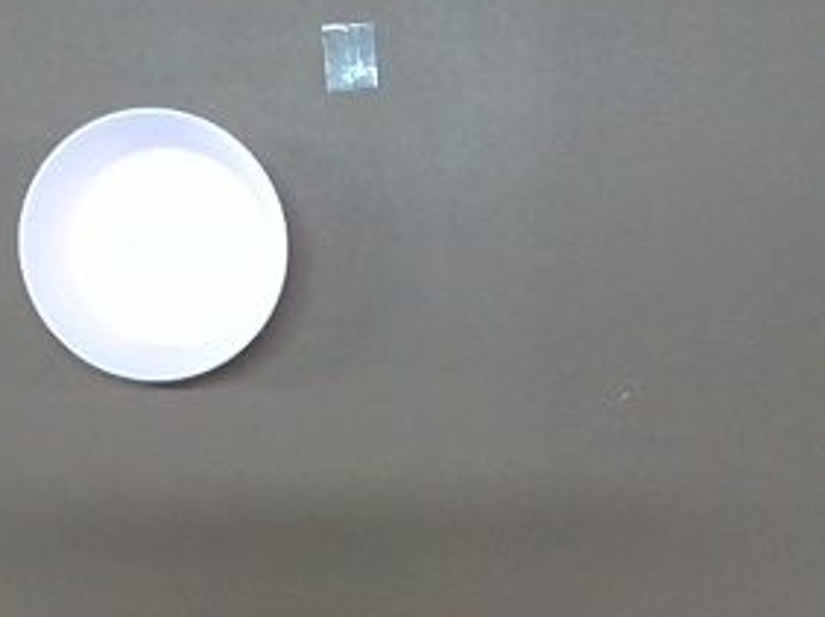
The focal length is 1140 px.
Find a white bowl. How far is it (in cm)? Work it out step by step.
Position in the image: (153, 226)
Edges: (57, 147), (251, 342)
Apparent size = √((251 − 57)² + (342 − 147)²) = 275 px
Actual size ≈ 12.5 cm
Depth = focal length × actual size ÷ apparent size = 1140 × 12.5 ÷ 275 = 51.8 cm
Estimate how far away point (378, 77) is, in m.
0.53
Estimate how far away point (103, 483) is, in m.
0.56
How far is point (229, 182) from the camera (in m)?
0.53
